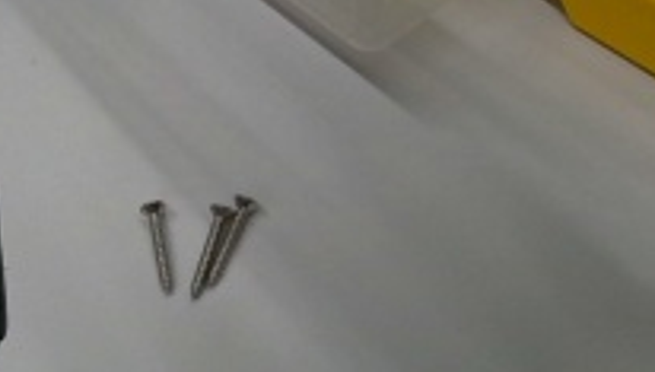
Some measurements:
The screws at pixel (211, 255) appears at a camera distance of 17.4 cm.
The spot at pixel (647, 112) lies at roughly 19.7 cm from the camera.
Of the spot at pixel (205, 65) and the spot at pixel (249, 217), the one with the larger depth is the spot at pixel (205, 65).
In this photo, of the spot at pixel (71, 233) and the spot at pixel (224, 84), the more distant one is the spot at pixel (224, 84).
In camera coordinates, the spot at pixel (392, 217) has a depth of 18.0 cm.
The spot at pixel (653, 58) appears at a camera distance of 20.0 cm.
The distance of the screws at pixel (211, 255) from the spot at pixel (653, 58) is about 13.5 cm.
